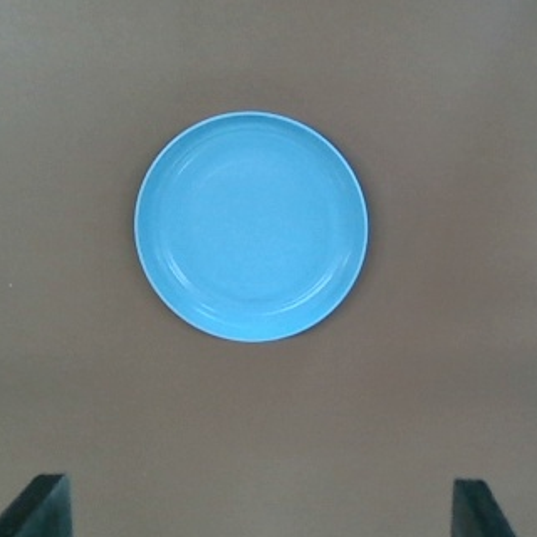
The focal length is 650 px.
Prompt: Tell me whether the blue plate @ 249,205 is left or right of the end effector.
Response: Pretty sure it's left.

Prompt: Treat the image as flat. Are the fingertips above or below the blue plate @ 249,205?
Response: The fingertips appear below the blue plate @ 249,205 in the image.

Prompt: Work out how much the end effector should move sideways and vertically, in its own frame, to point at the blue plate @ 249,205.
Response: The gripper should go 3.9 centimeters to the left and 5.8 centimeters up.

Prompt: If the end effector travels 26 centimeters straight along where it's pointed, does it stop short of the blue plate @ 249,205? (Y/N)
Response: Y

